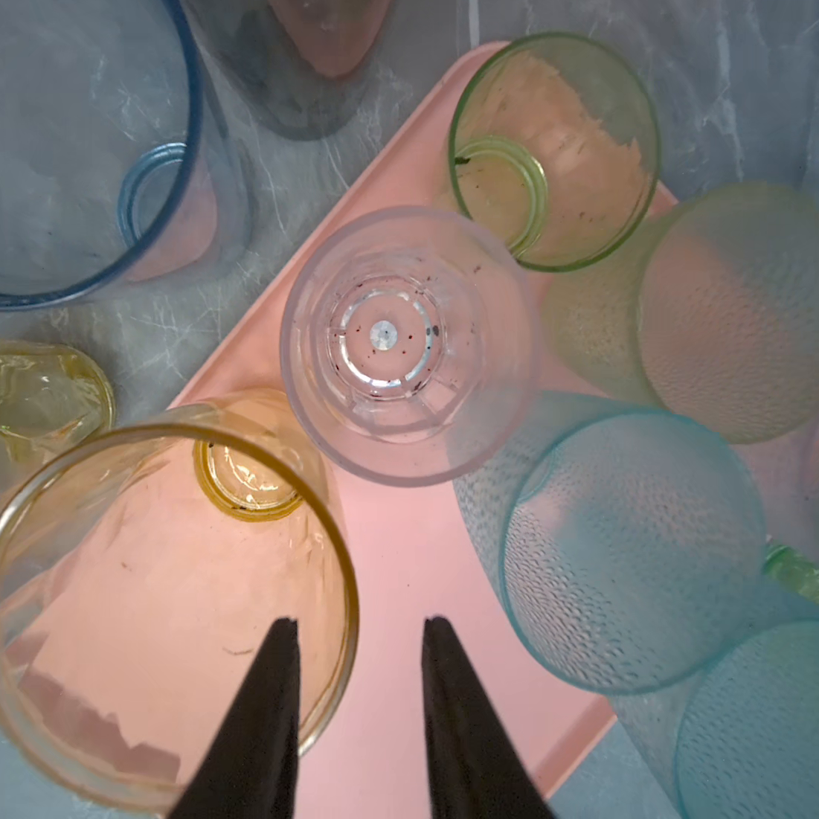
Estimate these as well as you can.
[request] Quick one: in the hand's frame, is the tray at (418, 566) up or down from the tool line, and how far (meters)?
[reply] 0.116 down
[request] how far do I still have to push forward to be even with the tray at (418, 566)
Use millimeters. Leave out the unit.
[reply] 126
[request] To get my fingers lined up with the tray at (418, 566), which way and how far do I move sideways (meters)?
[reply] 0.023 right
